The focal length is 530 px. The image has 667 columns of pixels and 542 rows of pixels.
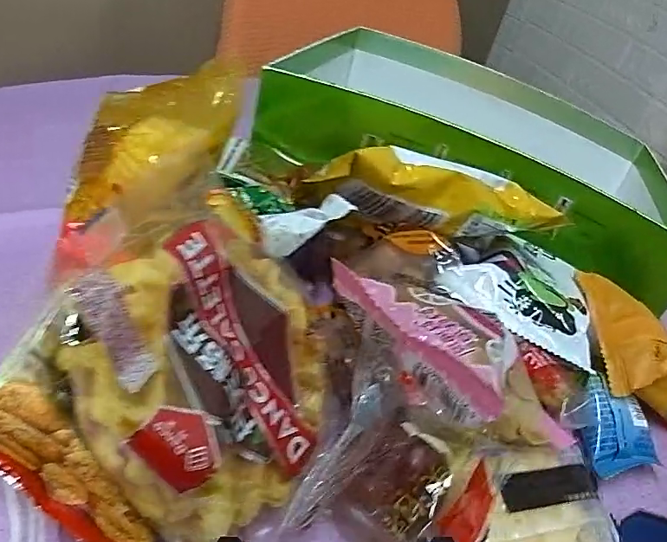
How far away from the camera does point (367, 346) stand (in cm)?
16.6

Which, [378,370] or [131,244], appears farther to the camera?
[378,370]

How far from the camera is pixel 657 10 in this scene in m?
0.674

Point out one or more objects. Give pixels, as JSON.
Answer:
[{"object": "open green box", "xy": [448, 152]}]

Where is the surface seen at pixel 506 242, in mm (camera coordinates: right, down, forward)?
(82, -16, 249)

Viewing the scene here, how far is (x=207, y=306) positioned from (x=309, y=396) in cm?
4.6

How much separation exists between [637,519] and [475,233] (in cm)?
13.6

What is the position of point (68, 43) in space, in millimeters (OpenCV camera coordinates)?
(-372, -357, 665)

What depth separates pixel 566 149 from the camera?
444 mm

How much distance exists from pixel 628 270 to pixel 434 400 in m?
0.195

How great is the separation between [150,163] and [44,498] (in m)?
0.109

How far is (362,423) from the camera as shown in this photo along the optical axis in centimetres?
15.0

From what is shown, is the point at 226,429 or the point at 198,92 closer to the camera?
the point at 226,429

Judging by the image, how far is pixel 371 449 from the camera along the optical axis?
14.8cm

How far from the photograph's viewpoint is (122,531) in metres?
0.129

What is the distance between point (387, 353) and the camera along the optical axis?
0.527ft

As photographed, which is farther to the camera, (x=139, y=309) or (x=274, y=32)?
(x=274, y=32)

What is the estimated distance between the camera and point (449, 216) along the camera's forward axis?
8.62 inches
